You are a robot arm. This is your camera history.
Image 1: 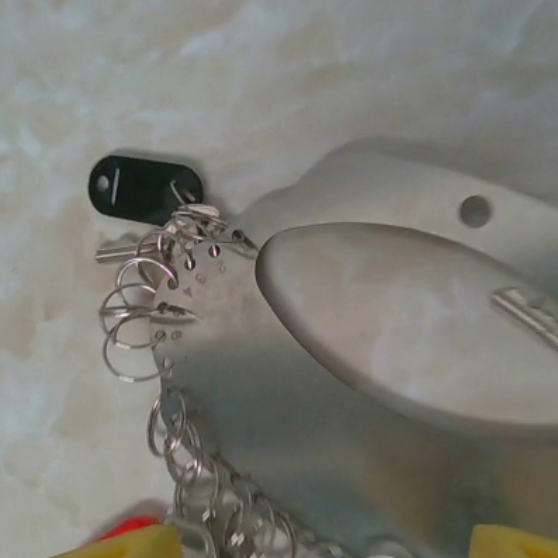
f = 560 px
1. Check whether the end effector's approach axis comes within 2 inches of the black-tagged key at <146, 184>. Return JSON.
{"answer": false}
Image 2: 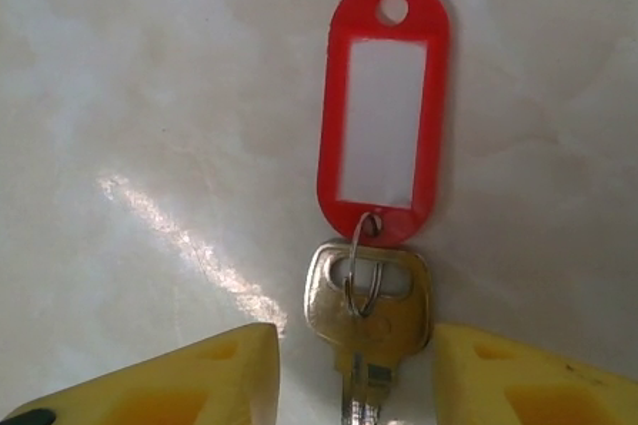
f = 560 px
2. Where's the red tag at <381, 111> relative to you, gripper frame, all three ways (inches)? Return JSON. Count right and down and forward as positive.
{"right_in": 0.2, "down_in": -1.2, "forward_in": 1.1}
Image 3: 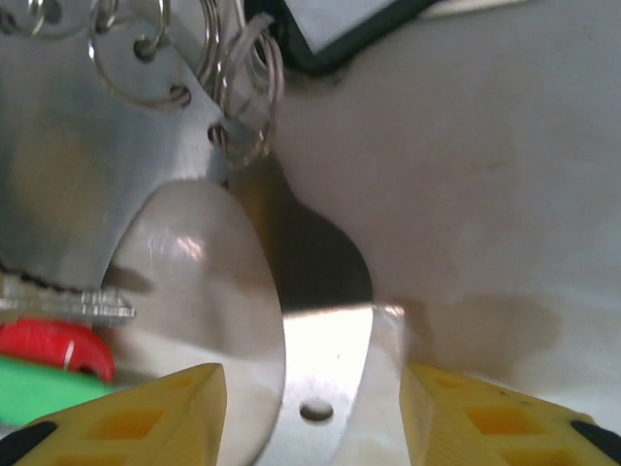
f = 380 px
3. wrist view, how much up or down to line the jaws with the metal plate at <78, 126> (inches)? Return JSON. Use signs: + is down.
{"down_in": -2.3}
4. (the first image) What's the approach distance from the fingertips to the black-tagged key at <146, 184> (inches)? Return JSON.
{"answer_in": 5.3}
